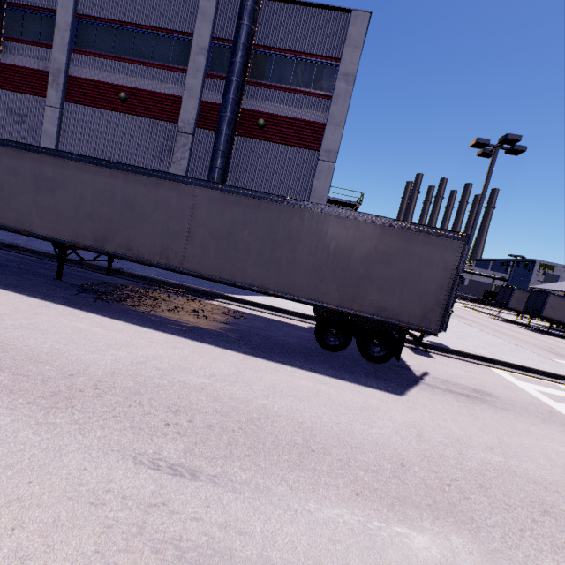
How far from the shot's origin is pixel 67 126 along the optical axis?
54.0 ft

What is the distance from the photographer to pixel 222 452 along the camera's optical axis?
134 inches

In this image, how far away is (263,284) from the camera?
325 inches

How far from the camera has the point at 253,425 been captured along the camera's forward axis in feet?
13.3

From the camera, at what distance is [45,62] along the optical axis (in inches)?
640

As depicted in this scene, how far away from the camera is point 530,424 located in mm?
6227

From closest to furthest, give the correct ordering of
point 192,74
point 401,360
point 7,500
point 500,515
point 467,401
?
1. point 7,500
2. point 500,515
3. point 467,401
4. point 401,360
5. point 192,74

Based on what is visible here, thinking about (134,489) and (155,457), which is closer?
(134,489)

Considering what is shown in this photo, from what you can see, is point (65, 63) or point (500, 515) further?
point (65, 63)

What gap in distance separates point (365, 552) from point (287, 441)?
1.48 meters

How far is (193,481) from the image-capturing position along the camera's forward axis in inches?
115

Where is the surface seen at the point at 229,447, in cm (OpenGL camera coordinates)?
(-65, -205, -352)

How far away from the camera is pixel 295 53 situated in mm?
14953

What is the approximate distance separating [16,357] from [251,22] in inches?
645

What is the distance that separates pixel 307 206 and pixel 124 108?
14826 mm

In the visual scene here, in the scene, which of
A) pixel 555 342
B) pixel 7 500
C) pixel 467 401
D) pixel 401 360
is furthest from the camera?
pixel 555 342

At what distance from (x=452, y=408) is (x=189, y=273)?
7538 millimetres

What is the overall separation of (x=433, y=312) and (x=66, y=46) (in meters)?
23.0

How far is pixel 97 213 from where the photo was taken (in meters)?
8.76

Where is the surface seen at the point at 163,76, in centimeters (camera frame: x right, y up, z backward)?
(-660, 1145, -1570)

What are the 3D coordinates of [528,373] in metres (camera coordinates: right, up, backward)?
(9.18, -3.41, -10.55)

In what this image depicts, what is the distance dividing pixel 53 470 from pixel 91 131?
1939 cm

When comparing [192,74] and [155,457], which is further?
[192,74]
